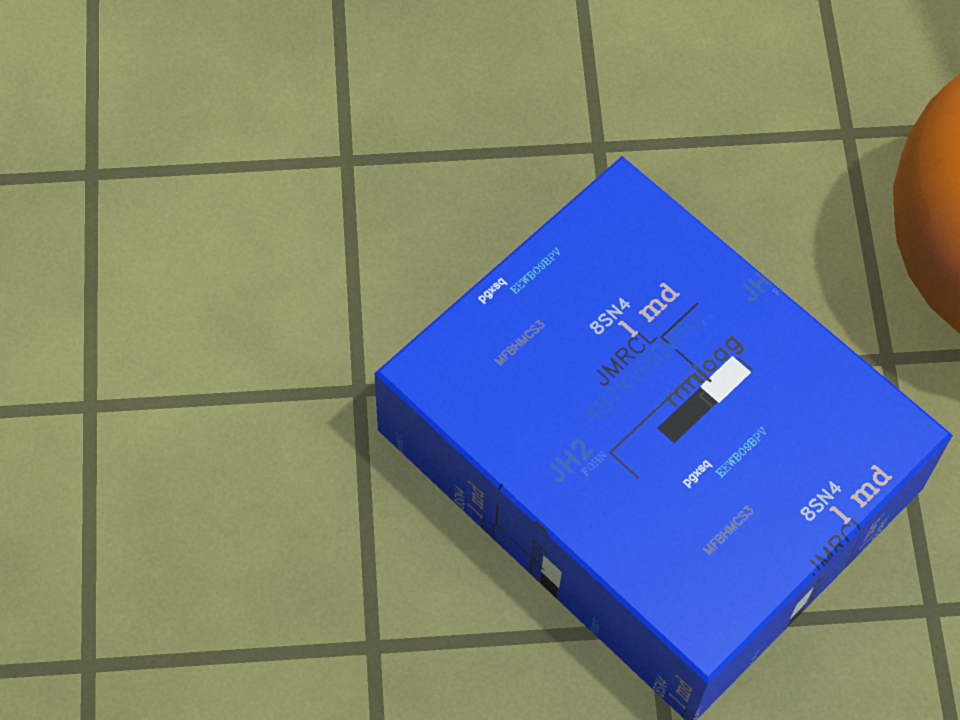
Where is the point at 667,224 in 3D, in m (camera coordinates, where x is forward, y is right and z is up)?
(0.412, 0.037, 0.027)

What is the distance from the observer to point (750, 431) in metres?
0.39

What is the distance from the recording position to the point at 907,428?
39.4 centimetres

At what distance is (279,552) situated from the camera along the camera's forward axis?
411 mm

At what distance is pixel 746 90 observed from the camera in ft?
1.51

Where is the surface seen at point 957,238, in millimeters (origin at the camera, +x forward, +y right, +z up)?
(394, 90, 23)

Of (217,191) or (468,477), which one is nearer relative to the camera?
(468,477)

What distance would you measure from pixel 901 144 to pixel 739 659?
0.13 m

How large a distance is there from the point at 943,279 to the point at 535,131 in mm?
100

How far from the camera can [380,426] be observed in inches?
16.48

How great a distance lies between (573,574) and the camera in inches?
15.29

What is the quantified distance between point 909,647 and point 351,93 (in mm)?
168

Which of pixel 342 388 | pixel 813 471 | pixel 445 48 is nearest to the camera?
pixel 813 471

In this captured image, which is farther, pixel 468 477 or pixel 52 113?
pixel 52 113

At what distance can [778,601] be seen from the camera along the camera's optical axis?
37.8 centimetres

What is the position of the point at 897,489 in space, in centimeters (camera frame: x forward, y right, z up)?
(38.9, 7.8, -2.4)

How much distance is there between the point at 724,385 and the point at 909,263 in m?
0.05

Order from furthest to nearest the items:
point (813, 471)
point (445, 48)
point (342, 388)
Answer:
point (445, 48)
point (342, 388)
point (813, 471)

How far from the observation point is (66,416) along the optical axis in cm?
42.3

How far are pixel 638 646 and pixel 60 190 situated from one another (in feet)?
0.52

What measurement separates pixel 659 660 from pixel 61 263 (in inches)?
6.00

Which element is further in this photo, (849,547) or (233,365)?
(233,365)

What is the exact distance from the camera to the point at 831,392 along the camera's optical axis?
15.61 inches
